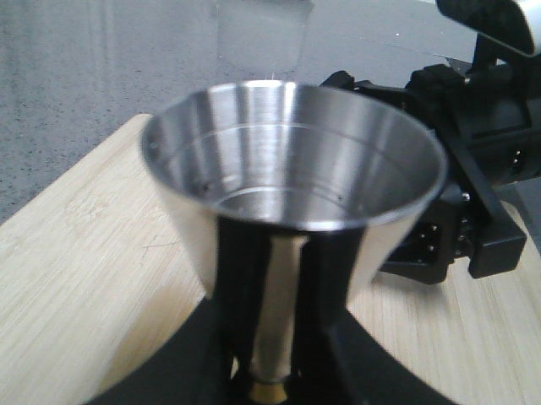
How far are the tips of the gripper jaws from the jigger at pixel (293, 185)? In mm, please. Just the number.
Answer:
46
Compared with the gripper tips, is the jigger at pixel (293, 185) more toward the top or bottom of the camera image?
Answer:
top
